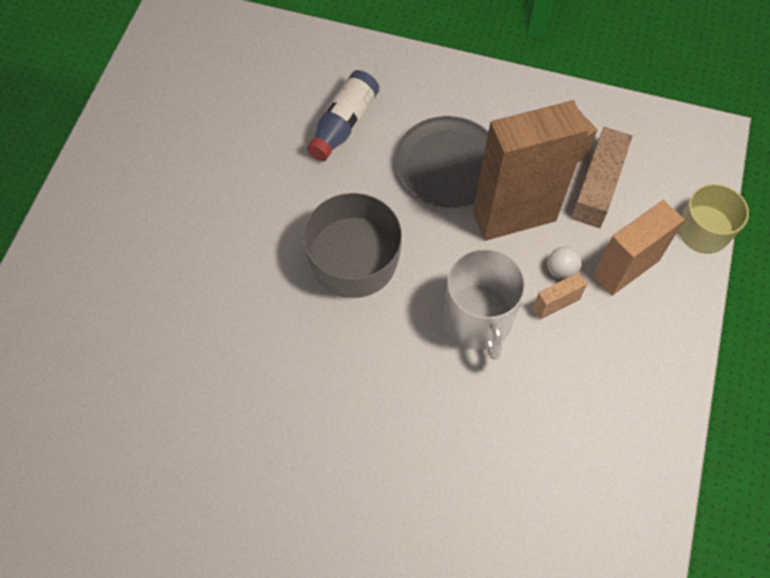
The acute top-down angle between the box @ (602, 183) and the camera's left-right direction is 69 deg.
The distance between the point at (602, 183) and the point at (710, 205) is 0.14 metres.
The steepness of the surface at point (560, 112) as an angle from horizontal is 0 deg.
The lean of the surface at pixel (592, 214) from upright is 0 deg.
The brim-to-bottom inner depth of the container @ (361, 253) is 0.05 metres.
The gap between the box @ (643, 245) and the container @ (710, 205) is 0.04 metres.
